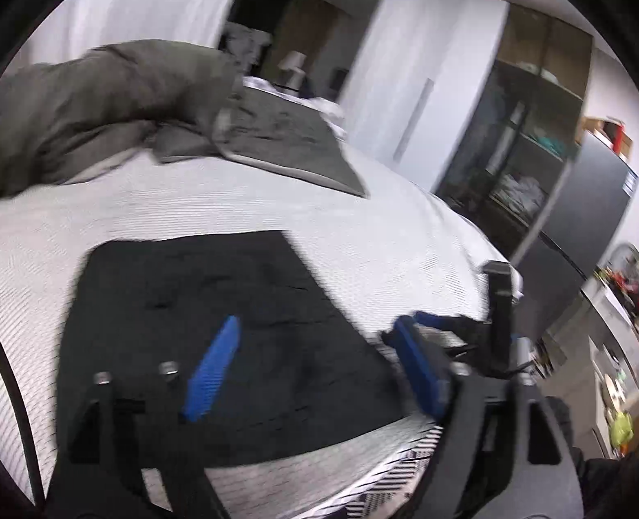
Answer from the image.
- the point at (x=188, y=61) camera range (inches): 20
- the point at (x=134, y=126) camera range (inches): 18
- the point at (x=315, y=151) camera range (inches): 33
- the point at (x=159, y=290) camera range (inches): 10
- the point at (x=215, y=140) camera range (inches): 23
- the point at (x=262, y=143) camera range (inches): 28
